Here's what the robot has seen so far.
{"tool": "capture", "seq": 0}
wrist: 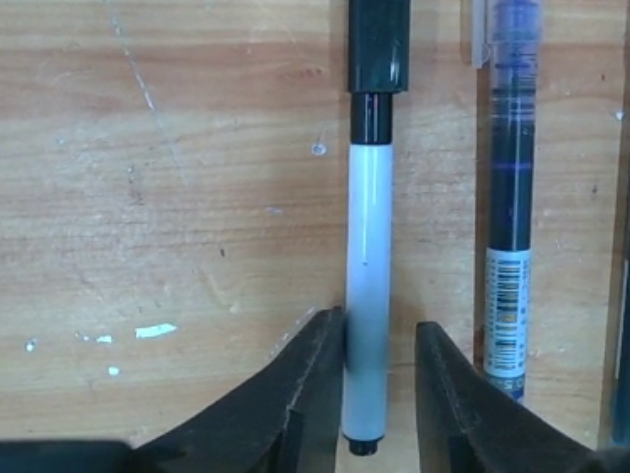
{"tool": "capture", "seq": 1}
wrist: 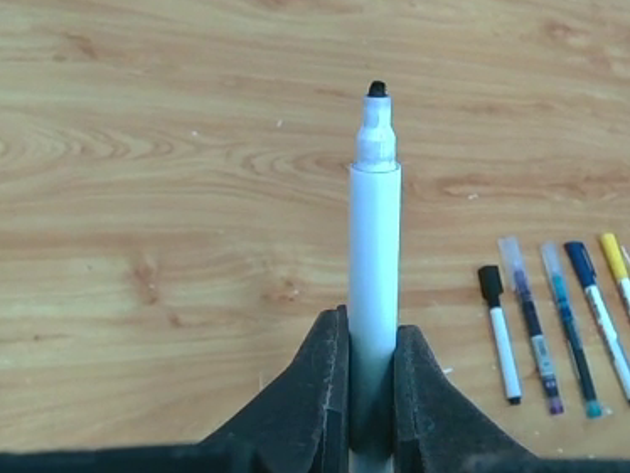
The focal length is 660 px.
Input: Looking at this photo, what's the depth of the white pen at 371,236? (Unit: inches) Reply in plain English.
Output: Roughly 4.5 inches.
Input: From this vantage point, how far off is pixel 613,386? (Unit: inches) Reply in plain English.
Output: Pixel 613,386 sits about 19.2 inches away.
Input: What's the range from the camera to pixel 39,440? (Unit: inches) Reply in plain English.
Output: Its depth is about 14.3 inches.
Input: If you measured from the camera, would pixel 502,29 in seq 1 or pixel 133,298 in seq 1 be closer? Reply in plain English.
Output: The nearer one is pixel 133,298 in seq 1.
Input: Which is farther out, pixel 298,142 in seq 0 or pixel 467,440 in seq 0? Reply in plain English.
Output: Pixel 298,142 in seq 0 is further.
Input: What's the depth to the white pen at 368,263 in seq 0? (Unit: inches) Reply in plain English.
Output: Looks like 5.5 inches.
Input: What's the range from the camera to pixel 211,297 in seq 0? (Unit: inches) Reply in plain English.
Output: Close to 5.8 inches.
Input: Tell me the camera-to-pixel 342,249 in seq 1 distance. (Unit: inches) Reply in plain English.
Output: Approximately 18.5 inches.
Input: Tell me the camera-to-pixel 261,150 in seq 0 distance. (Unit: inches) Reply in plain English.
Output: The camera is 5.6 inches from pixel 261,150 in seq 0.
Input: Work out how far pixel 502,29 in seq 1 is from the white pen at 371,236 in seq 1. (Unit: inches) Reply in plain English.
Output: Straight line: 23.0 inches.
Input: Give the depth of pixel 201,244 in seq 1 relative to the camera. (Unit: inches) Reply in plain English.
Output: I'd say 17.3 inches.
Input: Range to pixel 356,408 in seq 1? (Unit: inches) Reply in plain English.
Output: Around 4.9 inches.
